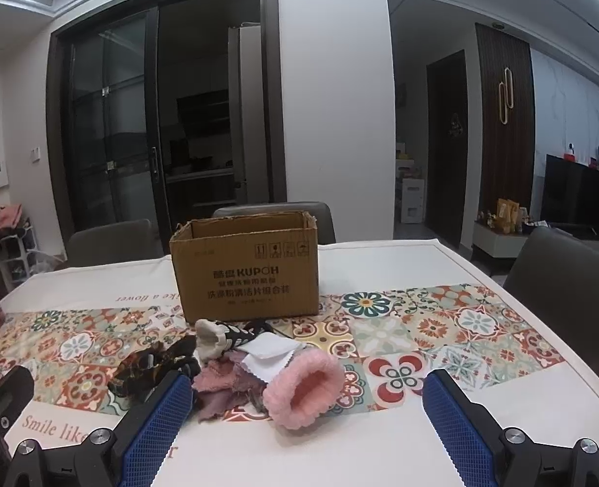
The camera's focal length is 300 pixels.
Query: farther from camera: the point at (502, 224) or the point at (130, 95)?
Result: point at (502, 224)
Query: Of the point at (518, 224) and the point at (353, 127), which lies nearer to the camera?
Result: point at (353, 127)
Query: Taking depth into account, what's the distance between the point at (130, 95) and the point at (502, 224), in m? Just the number.
Result: 2.91
Query: Please tell me whether the point at (356, 406) or the point at (322, 63) is farther from the camera.
Result: point at (322, 63)
Query: How far does the point at (504, 277) lie from the point of view of this shot, in m? Just the number.
Result: 2.17
